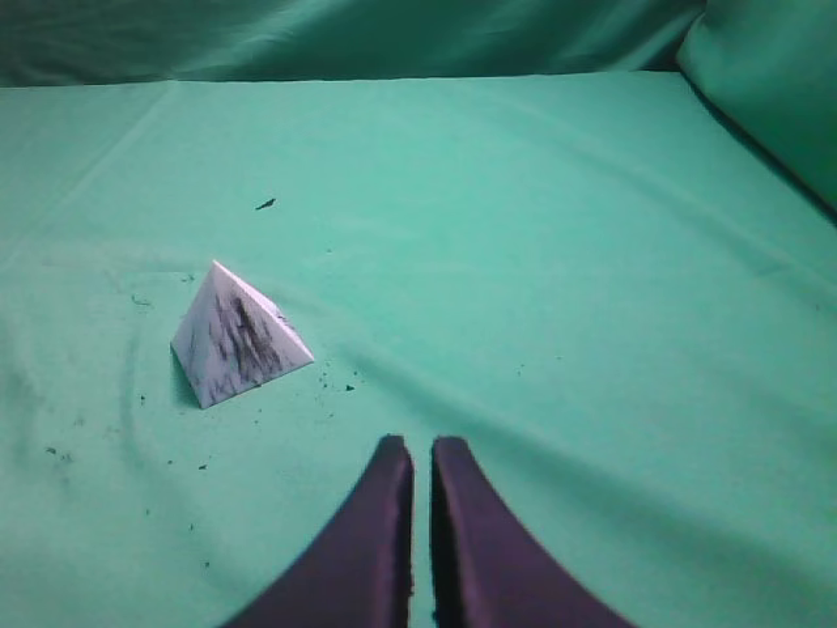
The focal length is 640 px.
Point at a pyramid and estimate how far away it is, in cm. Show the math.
Location: (233, 343)
Edge pixels: (206, 277), (258, 384)
Size in the image = sqrt((258 - 206)^2 + (384 - 277)^2) = 119 px
True size: about 6.1 cm
Depth = focal length * true size / size in the image = 640 * 6.1 / 119 = 32.8 cm
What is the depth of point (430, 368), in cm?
33.8
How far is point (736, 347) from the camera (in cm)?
34.6
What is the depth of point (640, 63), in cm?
67.8
